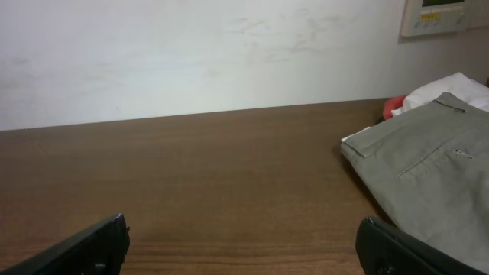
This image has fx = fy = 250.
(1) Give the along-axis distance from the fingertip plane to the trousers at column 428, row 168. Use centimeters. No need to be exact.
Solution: ~20 centimetres
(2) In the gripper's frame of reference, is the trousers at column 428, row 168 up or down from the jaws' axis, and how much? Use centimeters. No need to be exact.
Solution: 10 centimetres down
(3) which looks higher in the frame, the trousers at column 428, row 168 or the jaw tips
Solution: the trousers at column 428, row 168
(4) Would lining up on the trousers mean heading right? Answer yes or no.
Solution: yes
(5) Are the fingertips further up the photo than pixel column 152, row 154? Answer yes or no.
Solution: no
